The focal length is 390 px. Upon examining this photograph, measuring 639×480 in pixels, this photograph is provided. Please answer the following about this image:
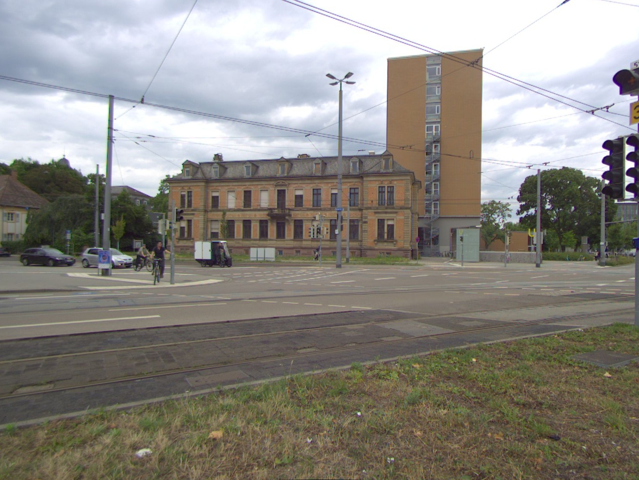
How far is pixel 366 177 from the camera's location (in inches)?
2029

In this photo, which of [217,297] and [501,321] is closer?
[501,321]

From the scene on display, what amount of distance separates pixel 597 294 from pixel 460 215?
64.8 m

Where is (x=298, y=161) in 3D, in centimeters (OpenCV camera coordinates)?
(-296, -1091, 5722)

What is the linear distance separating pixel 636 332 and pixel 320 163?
50.4 metres

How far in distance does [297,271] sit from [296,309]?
14.1m

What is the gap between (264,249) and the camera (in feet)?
149

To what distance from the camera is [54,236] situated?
5715cm

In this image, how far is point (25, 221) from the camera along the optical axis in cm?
6558

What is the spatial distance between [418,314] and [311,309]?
2.43 metres

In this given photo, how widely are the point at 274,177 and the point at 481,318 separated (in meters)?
49.4

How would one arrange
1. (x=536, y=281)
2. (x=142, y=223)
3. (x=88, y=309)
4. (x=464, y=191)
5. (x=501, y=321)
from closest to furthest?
1. (x=501, y=321)
2. (x=88, y=309)
3. (x=536, y=281)
4. (x=142, y=223)
5. (x=464, y=191)

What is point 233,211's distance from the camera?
5737 centimetres

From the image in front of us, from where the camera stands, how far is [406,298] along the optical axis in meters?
11.7

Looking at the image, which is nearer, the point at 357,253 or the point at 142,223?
the point at 357,253

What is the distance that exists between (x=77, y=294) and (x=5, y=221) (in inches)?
2594

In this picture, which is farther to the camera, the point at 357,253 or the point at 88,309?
the point at 357,253

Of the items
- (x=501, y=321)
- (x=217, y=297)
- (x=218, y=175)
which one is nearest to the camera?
(x=501, y=321)

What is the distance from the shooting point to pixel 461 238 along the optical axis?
51015mm

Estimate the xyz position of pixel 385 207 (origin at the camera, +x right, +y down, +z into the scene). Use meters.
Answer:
(8.58, -4.12, 50.80)

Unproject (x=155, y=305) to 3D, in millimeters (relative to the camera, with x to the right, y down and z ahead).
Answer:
(-4087, 1559, 9881)

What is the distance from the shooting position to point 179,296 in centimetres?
1151

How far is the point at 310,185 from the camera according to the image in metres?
54.5
